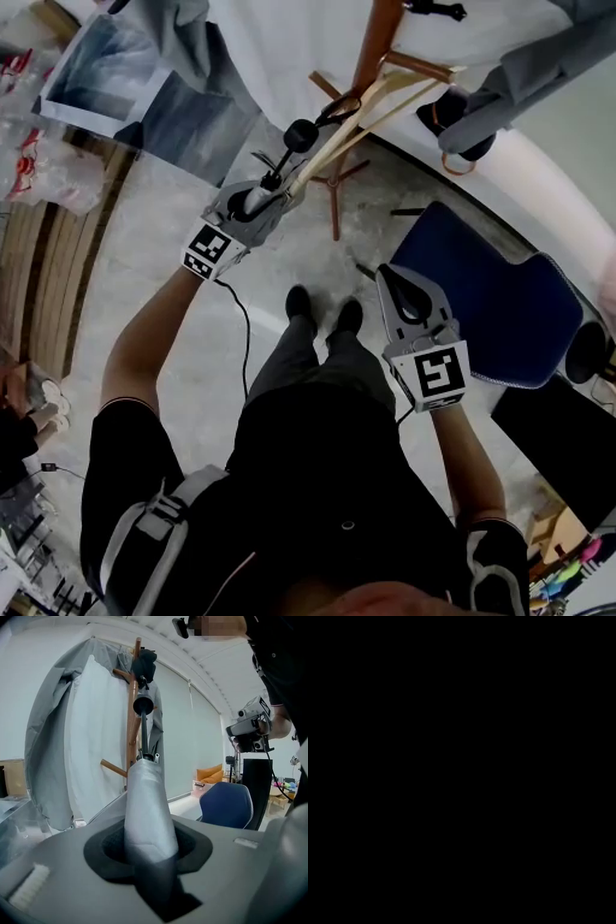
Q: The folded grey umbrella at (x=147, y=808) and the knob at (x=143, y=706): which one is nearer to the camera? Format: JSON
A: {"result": "folded grey umbrella"}
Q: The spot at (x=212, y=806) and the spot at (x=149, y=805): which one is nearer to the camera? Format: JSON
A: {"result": "spot at (x=149, y=805)"}
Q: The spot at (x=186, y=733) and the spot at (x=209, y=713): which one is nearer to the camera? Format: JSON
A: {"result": "spot at (x=186, y=733)"}
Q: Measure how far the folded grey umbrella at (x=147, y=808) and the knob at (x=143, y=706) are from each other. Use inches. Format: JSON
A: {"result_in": 7}
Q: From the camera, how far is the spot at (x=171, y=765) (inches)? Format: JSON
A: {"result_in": 45}
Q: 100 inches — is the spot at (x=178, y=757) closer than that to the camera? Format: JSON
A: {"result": true}
